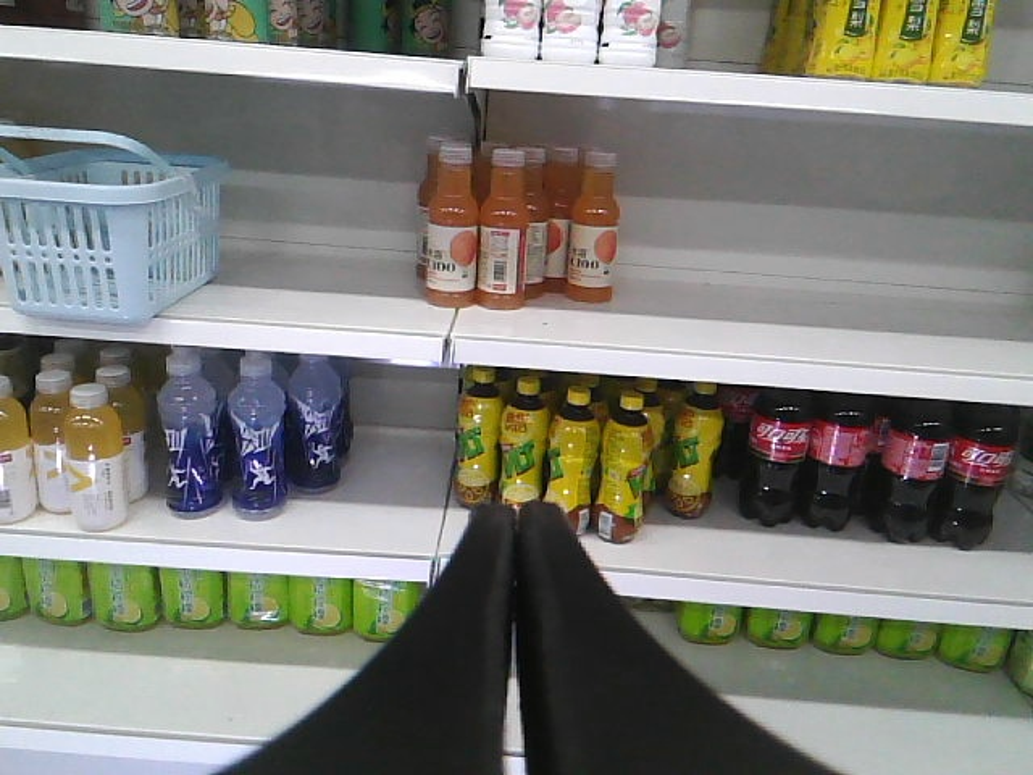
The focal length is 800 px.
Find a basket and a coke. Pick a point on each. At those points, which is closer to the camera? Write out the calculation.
Basket: at (108, 233), depth ≈ 79.8 cm
Coke: at (780, 427), depth ≈ 101.6 cm
Comparison: 79.8 < 101.6
Closer: basket
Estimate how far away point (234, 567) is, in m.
0.98
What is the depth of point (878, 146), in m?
1.21
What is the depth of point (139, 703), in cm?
103.7
